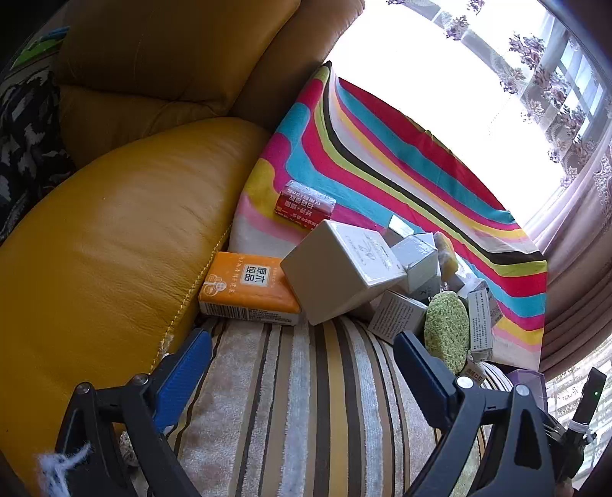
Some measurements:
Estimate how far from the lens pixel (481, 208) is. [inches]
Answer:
26 in
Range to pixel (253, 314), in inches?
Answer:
6 in
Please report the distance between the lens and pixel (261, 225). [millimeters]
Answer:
230 mm
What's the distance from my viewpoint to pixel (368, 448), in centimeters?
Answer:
10 cm
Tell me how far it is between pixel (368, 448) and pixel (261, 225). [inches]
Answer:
8 in
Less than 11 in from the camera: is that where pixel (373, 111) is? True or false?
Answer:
false
